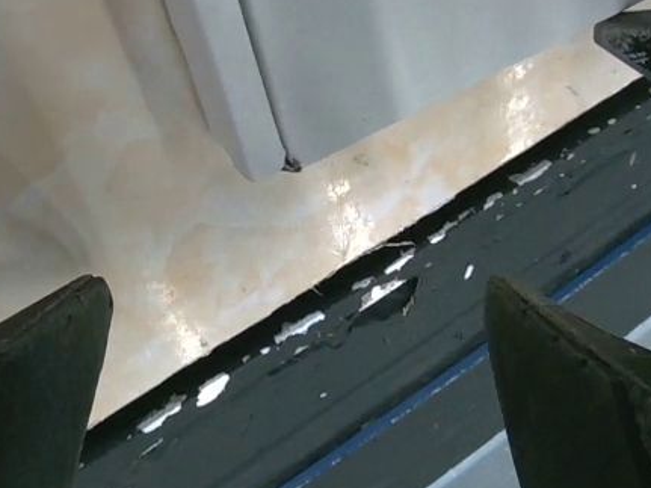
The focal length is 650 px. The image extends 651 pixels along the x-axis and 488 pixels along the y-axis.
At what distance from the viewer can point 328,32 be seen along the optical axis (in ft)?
0.415

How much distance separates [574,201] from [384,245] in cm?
8.2

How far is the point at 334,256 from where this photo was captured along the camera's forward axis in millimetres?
193

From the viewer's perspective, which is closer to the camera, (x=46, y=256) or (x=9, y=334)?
(x=9, y=334)

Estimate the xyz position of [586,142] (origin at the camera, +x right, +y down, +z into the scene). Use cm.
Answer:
(8.9, -3.5, 22.5)

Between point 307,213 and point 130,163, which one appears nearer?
point 130,163

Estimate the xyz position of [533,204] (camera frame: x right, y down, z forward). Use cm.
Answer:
(7.1, -1.4, 22.7)

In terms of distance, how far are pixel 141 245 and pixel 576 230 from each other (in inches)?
6.47

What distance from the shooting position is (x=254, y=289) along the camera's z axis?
0.183 m

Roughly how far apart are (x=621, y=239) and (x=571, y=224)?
0.035m

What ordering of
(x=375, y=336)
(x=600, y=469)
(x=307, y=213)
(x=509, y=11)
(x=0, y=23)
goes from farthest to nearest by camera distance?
(x=375, y=336) → (x=307, y=213) → (x=509, y=11) → (x=0, y=23) → (x=600, y=469)

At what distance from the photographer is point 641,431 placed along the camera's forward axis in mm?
85

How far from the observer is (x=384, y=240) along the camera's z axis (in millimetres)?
201

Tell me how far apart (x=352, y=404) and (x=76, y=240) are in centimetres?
11.8

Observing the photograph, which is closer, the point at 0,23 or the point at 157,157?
the point at 0,23

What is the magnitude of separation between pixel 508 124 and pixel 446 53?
0.069 meters

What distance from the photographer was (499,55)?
0.493 ft

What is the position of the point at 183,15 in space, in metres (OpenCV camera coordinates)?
(-0.027, -0.044, 0.122)

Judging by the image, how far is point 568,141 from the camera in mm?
223

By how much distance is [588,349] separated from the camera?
102mm

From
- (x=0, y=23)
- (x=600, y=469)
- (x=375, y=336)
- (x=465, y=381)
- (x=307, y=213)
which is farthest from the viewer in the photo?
(x=465, y=381)

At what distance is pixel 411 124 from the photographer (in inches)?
7.20

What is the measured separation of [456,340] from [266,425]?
7.7 centimetres
